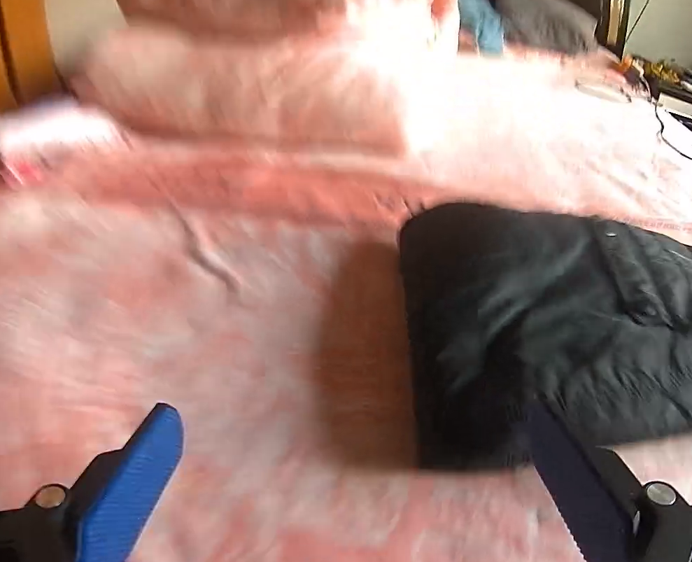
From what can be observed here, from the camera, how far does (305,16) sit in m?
0.526

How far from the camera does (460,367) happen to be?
0.855 feet

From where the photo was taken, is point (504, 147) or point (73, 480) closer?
point (73, 480)

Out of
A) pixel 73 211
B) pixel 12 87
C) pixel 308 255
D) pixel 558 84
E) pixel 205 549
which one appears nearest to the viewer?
pixel 205 549

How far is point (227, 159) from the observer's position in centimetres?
60.5

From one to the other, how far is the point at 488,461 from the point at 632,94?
54.19 inches

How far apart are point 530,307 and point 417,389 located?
0.097 metres

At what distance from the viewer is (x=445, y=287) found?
0.311m

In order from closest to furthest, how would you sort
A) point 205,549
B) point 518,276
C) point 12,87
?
point 205,549 < point 518,276 < point 12,87

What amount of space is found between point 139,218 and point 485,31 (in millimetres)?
1264

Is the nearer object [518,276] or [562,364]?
[562,364]

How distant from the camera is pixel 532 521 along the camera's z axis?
9.21 inches

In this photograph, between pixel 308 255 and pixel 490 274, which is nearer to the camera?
pixel 490 274

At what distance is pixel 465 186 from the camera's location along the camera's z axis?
554 millimetres

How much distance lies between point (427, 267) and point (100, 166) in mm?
570

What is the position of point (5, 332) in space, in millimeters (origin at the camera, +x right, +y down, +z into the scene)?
(-358, 53, 343)

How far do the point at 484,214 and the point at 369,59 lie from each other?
0.352 meters

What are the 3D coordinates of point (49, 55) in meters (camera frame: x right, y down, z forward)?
(-1.613, -1.216, 1.669)

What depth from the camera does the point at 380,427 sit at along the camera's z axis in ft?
0.966

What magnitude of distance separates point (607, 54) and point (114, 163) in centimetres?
169.2

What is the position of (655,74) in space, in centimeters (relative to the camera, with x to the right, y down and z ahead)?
(130.7, -88.0, 131.1)

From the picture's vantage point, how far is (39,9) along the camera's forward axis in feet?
4.834

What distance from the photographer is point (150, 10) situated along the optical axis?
0.588 metres
